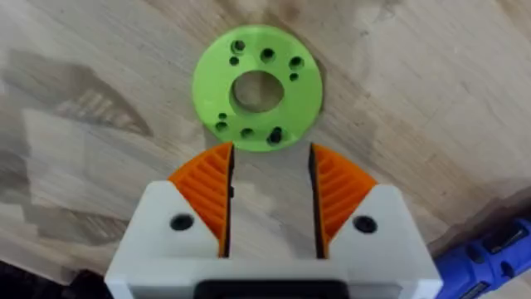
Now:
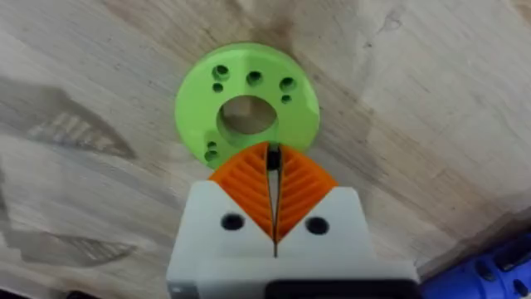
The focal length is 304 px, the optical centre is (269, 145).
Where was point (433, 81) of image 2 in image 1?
[424, 68]
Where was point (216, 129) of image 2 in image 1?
[229, 102]
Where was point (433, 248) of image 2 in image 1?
[427, 233]
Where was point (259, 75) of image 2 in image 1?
[272, 52]
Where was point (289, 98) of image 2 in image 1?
[296, 76]
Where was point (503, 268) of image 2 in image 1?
[491, 251]
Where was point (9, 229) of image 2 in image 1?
[29, 204]
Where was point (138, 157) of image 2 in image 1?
[153, 134]
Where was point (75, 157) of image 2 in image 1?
[96, 133]
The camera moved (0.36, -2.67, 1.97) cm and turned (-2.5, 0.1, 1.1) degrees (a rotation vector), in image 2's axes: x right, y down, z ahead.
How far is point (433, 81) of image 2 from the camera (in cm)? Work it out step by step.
In image 1: (424, 68)
Lens distortion: small
Without the rotation = (424, 68) rotated by (2.5, -0.1, -1.1) degrees = (424, 51)
Parallax in y = 51 − 81 = -30 px
Pixels from centre = 51 − 145 = -94 px
Depth = (focal length × move down − pixels from centre × move ahead) / parallax = (304 × (-2.67) − (-94) × 1.97) / (-30) = (-811.68 − (-185.18)) / (-30) = -626.5 / (-30) = 20.9 cm
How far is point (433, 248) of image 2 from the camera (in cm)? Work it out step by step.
In image 1: (427, 233)
Lens distortion: small
Without the rotation = (427, 233) rotated by (2.5, -0.1, -1.1) degrees = (426, 216)
Parallax in y = 216 − 248 = -32 px
Pixels from centre = 216 − 145 = 71 px
Depth = (focal length × move down − pixels from centre × move ahead) / parallax = (304 × (-2.67) − 71 × 1.97) / (-32) = (-811.68 − 139.87) / (-32) = -951.55 / (-32) = 29.7 cm
